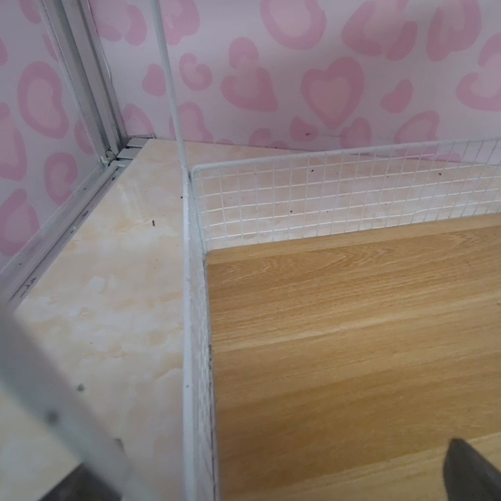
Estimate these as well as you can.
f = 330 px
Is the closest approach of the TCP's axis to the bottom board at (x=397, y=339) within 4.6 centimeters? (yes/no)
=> No
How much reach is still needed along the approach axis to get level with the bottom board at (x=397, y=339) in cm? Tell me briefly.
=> Around 11.2 centimeters forward.
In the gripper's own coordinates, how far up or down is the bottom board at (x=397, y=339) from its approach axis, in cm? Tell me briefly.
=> Go 4.9 centimeters down.
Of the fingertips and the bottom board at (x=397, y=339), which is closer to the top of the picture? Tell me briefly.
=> The bottom board at (x=397, y=339) is nearer the top of the picture than the fingertips.
